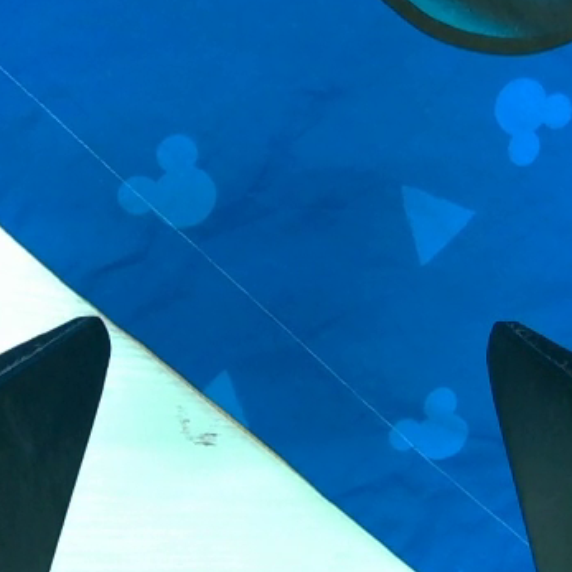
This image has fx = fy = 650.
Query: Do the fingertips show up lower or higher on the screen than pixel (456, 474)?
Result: higher
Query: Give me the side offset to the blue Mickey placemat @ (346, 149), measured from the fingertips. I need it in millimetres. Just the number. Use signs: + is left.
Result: -15
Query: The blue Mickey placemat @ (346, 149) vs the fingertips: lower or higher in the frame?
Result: higher
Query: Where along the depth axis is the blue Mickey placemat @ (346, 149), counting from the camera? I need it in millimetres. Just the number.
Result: 259
